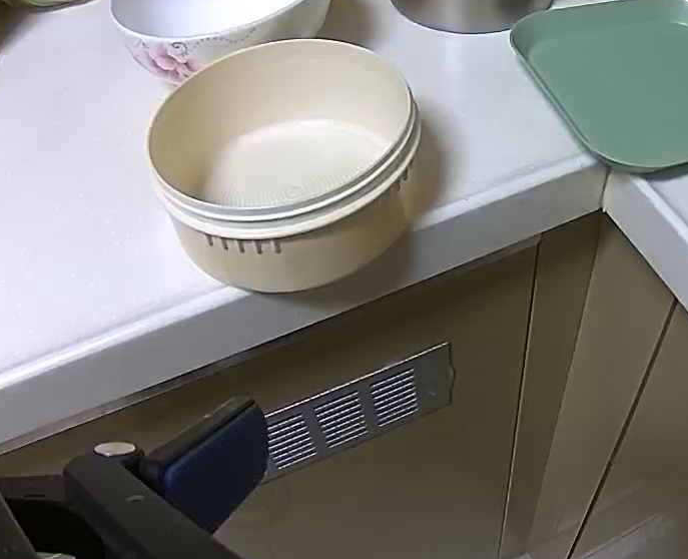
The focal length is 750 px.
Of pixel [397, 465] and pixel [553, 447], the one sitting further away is pixel [553, 447].
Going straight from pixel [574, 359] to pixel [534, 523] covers 38.3 centimetres.
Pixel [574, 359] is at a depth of 52.3 centimetres.
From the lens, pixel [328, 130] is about 37.4 centimetres away.
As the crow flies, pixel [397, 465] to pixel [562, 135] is 30.0 centimetres.
